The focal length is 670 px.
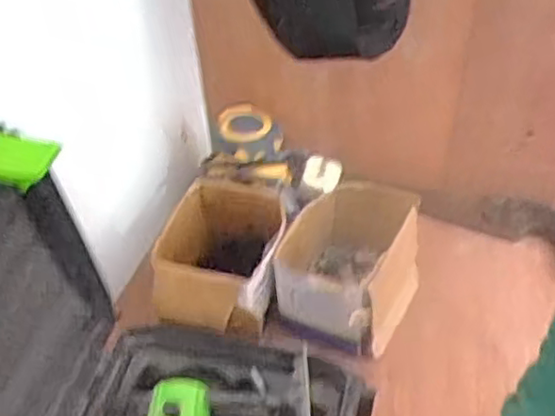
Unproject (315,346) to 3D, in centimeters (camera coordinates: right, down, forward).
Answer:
(3.6, 13.4, 64.7)

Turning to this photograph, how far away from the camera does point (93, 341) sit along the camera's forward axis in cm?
56.3

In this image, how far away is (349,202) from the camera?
70.3 centimetres

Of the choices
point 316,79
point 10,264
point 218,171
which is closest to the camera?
point 10,264

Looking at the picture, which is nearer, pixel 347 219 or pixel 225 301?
pixel 225 301

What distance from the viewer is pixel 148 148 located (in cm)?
83.8

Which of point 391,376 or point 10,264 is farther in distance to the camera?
point 391,376

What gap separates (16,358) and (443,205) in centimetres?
49.4

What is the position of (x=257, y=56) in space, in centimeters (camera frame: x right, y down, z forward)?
(-2.4, -18.4, 81.1)

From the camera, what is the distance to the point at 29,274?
52.3cm

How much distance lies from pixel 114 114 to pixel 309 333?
0.37 meters

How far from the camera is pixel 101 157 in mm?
842

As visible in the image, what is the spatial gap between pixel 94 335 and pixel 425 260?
352mm

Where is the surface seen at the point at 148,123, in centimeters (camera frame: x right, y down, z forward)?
(-15.6, -10.2, 81.7)

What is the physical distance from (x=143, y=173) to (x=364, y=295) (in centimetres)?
38.7

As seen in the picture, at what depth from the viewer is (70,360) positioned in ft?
1.80

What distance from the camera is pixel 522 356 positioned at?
677 millimetres

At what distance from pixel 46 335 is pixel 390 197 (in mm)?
361

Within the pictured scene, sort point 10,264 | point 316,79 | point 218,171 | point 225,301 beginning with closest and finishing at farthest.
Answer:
point 10,264 < point 225,301 < point 218,171 < point 316,79

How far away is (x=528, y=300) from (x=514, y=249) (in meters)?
0.06

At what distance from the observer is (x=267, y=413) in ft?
1.74

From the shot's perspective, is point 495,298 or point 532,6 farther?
point 495,298

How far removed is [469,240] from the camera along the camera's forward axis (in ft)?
2.46
